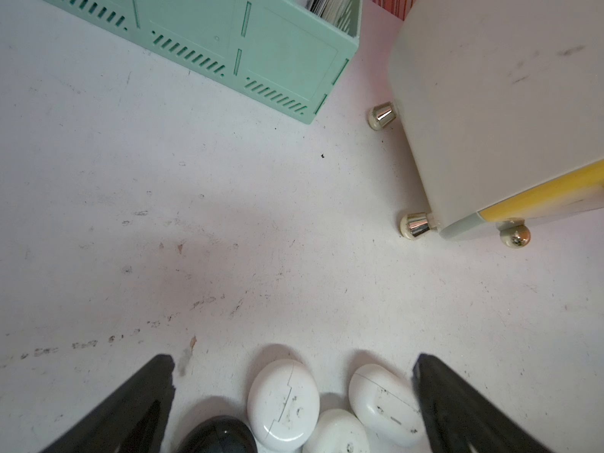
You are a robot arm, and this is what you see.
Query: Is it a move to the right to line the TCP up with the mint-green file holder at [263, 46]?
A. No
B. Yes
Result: A
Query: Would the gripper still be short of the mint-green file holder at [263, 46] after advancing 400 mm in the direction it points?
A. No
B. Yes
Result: A
